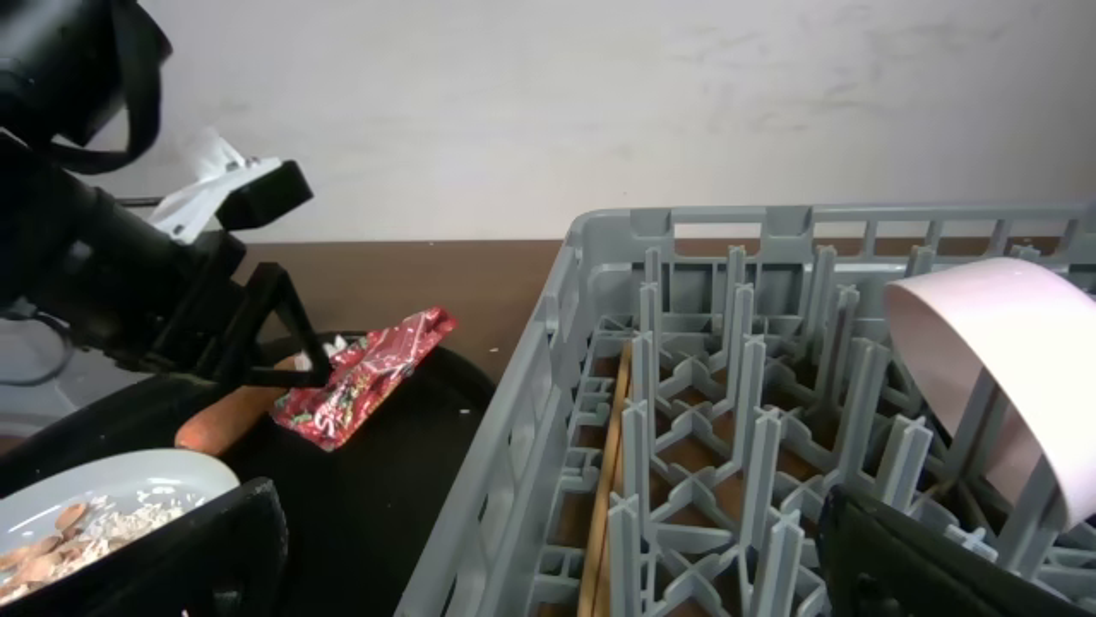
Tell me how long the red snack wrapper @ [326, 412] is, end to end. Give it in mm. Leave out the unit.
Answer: 118
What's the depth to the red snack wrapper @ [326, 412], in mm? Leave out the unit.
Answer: 368
